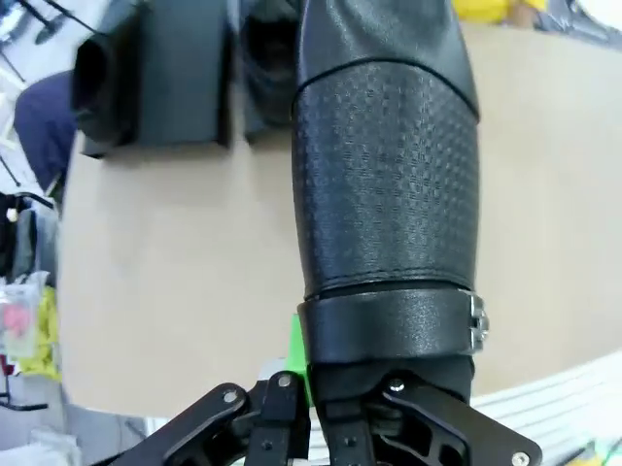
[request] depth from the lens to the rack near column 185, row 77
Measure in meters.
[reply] From the lens, the rack near column 185, row 77 is about 0.410 m away.
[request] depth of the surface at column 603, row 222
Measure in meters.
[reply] From the lens, the surface at column 603, row 222 is about 0.418 m away.
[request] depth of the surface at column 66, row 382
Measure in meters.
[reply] From the lens, the surface at column 66, row 382 is about 0.406 m away.
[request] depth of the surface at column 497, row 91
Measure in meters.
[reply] From the lens, the surface at column 497, row 91 is about 0.478 m away.
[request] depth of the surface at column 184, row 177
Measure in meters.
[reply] From the lens, the surface at column 184, row 177 is about 0.469 m away.
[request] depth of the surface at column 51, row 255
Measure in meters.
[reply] From the lens, the surface at column 51, row 255 is about 1.374 m away.
